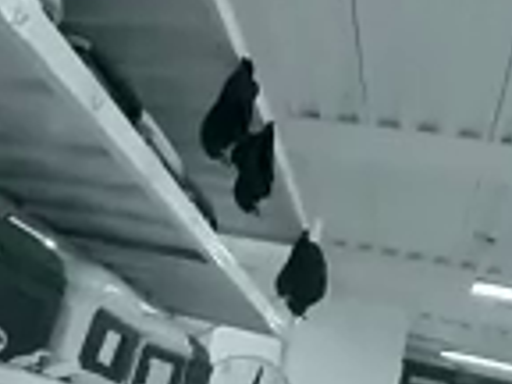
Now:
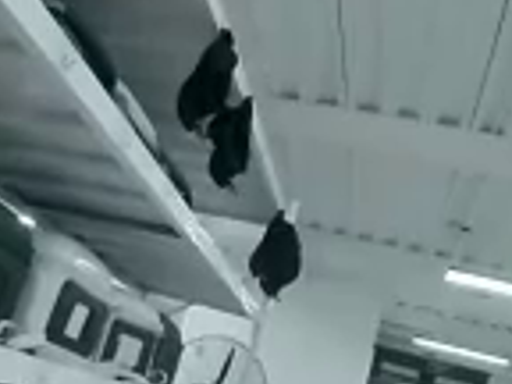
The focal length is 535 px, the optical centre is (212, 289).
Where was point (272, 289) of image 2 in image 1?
[298, 308]
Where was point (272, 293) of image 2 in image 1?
[298, 312]
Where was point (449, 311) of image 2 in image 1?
[477, 322]
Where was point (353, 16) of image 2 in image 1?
[370, 34]
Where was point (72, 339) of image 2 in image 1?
[106, 366]
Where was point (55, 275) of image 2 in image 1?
[87, 304]
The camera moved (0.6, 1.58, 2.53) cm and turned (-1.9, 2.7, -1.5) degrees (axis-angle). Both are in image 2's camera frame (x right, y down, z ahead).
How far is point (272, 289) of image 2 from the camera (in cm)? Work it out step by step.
Match in image 1: (298, 308)
Lens distortion: small
Without the rotation = (298, 308) rotated by (1.9, -2.7, 1.5) degrees = (272, 292)
Disparity in y = 292 - 289 = 3 px, too small to triangulate
Estimated depth: about 219.1 cm
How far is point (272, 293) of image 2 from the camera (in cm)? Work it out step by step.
Match in image 1: (298, 312)
Lens distortion: small
Without the rotation = (298, 312) rotated by (1.9, -2.7, 1.5) degrees = (272, 296)
Disparity in y = 296 - 293 = 3 px, too small to triangulate
Estimated depth: about 220.8 cm
